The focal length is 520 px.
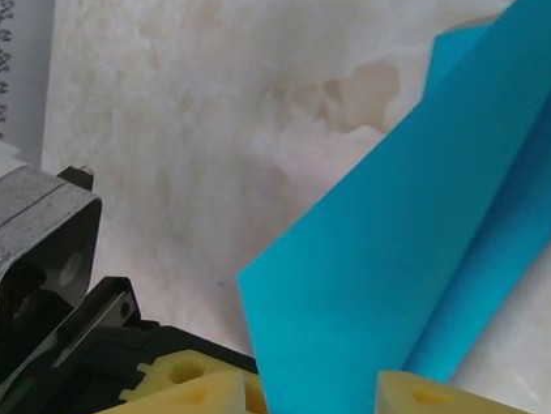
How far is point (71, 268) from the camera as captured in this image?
0.137 meters

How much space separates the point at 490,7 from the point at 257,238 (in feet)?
0.456

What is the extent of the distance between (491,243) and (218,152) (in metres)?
0.164

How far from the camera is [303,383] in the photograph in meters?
0.131

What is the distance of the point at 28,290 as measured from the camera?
120 millimetres

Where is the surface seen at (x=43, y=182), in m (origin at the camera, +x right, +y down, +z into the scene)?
(-0.057, -0.006, 0.131)

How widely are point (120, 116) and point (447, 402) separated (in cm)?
36.3

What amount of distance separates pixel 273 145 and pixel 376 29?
7.2cm

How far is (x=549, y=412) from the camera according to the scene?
0.128 meters

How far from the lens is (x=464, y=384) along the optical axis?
0.489 feet

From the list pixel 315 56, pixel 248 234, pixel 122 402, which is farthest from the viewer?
pixel 248 234

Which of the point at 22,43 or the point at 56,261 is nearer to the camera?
the point at 56,261

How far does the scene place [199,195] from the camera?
287mm

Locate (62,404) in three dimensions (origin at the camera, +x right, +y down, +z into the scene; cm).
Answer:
(-6.2, 5.7, 15.3)

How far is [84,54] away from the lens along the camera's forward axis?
47.5 cm

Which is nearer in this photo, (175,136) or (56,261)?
(56,261)

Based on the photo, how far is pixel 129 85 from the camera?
0.380m

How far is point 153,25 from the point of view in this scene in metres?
0.347

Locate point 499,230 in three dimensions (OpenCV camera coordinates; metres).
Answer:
(0.061, 0.006, 0.137)

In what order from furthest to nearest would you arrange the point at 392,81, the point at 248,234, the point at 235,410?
the point at 248,234, the point at 392,81, the point at 235,410

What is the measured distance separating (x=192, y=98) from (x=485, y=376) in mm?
218
